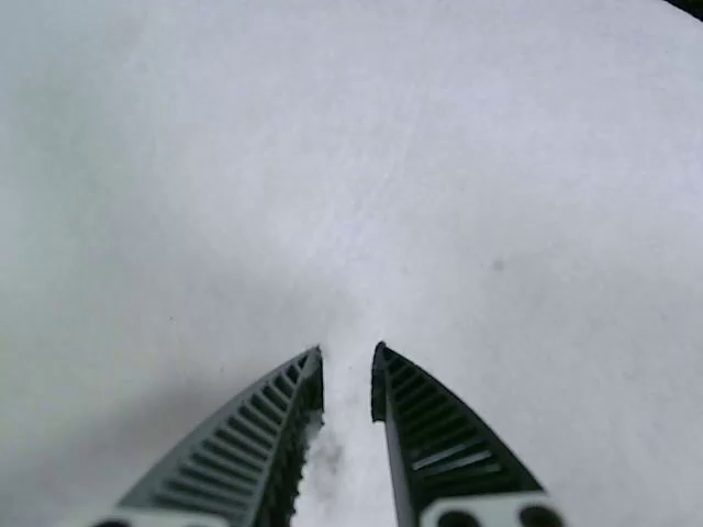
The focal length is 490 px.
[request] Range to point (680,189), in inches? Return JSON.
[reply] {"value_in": 8.0}
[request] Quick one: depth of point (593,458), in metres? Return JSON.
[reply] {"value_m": 0.162}
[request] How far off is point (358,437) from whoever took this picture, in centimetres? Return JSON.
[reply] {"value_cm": 15.2}
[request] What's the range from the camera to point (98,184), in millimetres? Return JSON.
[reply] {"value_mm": 166}
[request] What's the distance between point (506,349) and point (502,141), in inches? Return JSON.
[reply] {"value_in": 3.3}
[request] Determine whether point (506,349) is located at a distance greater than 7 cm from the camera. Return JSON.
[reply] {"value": true}
